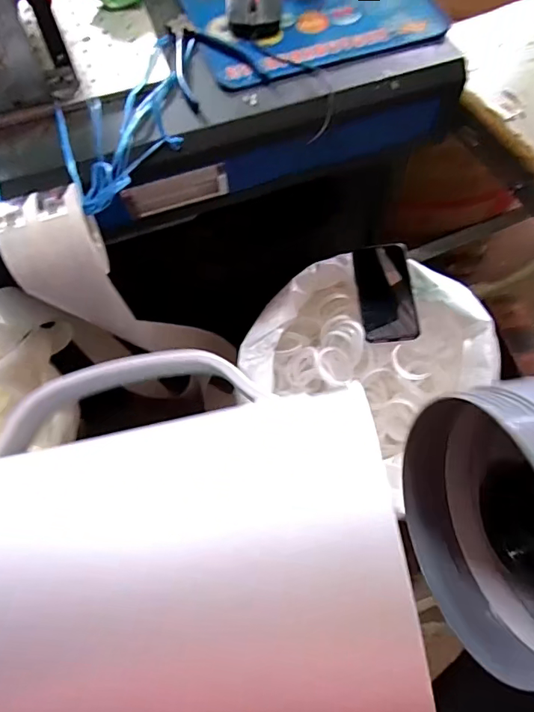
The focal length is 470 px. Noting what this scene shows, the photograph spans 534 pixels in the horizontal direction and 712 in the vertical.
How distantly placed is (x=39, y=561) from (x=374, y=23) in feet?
1.889

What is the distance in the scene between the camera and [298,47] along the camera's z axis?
489 mm

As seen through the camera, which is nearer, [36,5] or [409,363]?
[36,5]

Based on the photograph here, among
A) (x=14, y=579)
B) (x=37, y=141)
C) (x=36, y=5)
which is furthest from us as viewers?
(x=37, y=141)

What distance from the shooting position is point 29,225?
38.4 cm

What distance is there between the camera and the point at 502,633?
0.286 metres

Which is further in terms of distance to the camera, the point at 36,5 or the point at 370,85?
the point at 370,85

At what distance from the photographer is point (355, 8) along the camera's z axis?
1.689ft

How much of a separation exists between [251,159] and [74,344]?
18.19 inches

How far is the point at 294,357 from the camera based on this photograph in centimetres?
70.4

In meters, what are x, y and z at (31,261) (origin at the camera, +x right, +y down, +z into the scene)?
(-0.198, -0.079, 0.395)

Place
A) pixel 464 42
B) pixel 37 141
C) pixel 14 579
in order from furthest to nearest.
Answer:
pixel 464 42 → pixel 37 141 → pixel 14 579

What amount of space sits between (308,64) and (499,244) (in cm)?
98.5

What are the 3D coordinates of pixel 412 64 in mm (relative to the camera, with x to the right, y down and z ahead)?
(147, -294, 475)

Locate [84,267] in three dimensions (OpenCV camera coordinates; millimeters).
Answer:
(-162, -79, 418)

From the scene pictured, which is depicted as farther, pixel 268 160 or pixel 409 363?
pixel 409 363

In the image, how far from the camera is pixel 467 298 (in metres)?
0.669

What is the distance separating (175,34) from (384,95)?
22.7 centimetres

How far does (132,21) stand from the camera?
1.660 feet

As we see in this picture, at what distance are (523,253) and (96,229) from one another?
3.847ft

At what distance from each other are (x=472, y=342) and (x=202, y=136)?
44.1cm

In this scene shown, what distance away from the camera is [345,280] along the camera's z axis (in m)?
0.742

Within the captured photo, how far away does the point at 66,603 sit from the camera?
0.274 metres
